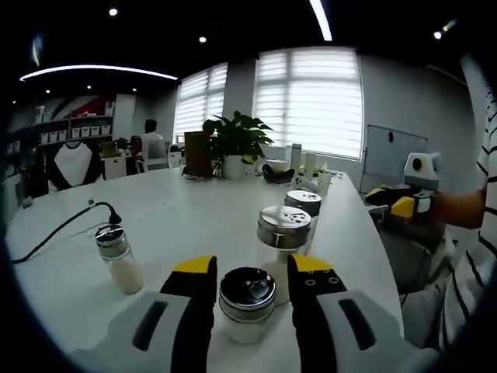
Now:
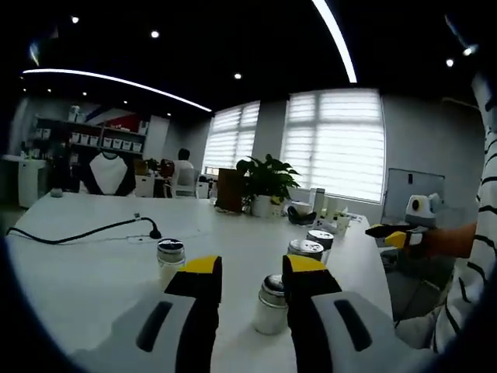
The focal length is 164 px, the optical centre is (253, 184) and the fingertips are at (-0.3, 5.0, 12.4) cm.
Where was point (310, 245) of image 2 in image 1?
[290, 215]
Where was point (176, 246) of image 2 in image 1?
[115, 235]
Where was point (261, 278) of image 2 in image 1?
[238, 254]
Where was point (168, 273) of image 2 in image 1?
[117, 269]
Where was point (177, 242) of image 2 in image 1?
[118, 228]
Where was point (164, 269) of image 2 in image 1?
[112, 265]
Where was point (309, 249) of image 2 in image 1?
[291, 220]
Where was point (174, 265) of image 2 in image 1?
[119, 259]
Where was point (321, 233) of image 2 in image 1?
[304, 194]
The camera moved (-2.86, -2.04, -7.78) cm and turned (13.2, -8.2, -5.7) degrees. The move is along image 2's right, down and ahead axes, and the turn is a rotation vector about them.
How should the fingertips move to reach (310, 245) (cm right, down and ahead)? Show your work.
Match in image 1: (290, 215)
Lens distortion: too large to triangulate
Depth by eye ~ 21.8 cm
Right of the camera ~ 8.3 cm
Down from the camera ~ 9.0 cm
From the fingertips = (right, down, depth) - fingertips = (8.3, 9.0, 21.8) - (-0.3, 5.0, 12.4) = (8.6, 4.0, 9.4) cm
Would the fingertips close on that exact spot? no
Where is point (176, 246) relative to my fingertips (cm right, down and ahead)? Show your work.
Match in image 1: (115, 235)
Lens distortion: too large to triangulate
Depth by eye ~ 21.4 cm
Right of the camera ~ -11.7 cm
Down from the camera ~ 9.4 cm
From the fingertips = (right, down, depth) - fingertips = (-11.7, 9.4, 21.4) - (-0.3, 5.0, 12.4) = (-11.4, 4.4, 9.0) cm
Would the fingertips close on that exact spot? no
